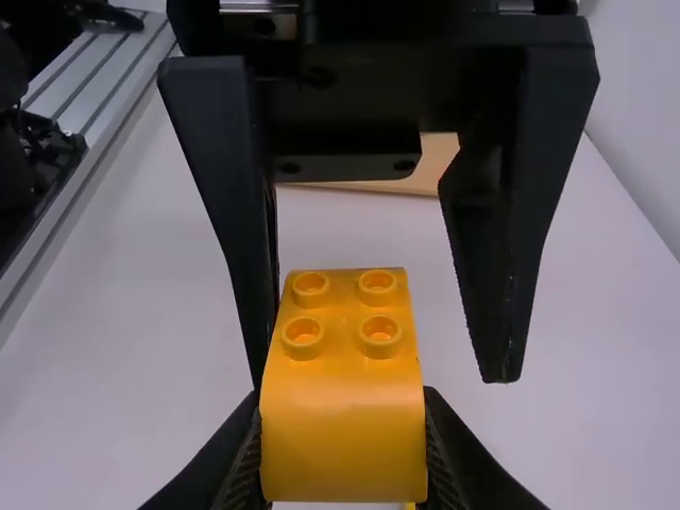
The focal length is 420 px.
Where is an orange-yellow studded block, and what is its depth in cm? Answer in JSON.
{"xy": [342, 436], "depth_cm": 7.6}
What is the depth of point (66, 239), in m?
0.40
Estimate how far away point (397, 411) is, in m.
0.08
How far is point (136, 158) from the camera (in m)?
0.49
